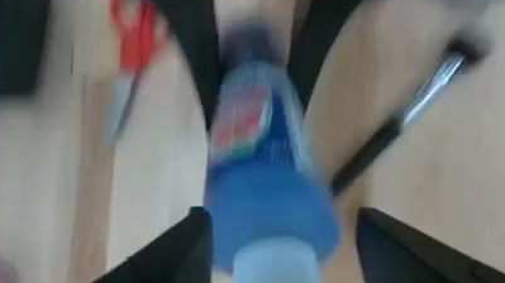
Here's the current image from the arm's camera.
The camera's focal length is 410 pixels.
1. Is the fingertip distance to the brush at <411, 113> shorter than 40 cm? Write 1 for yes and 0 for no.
1
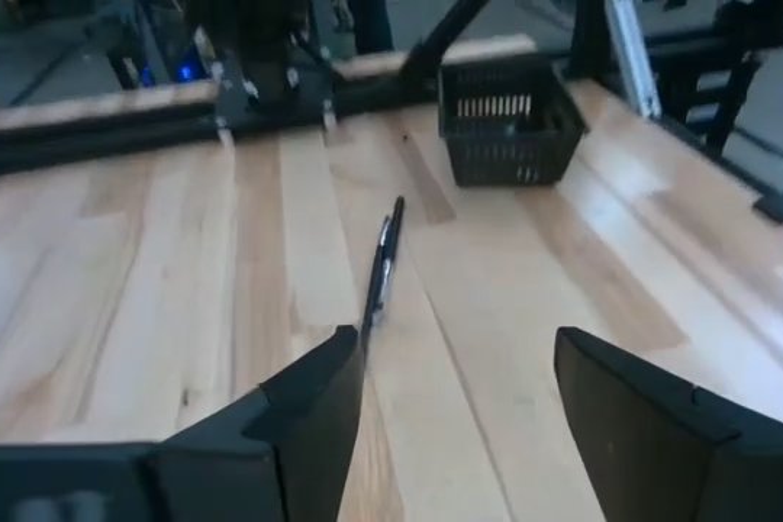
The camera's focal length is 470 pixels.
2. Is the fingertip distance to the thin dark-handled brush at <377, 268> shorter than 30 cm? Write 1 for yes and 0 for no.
1
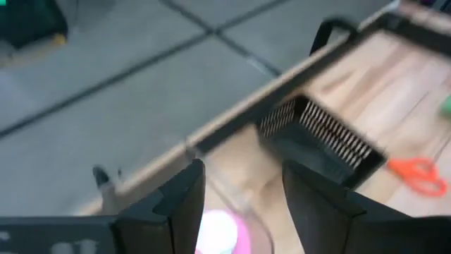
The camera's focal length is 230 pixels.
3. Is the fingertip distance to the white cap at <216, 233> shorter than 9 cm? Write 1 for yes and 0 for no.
0
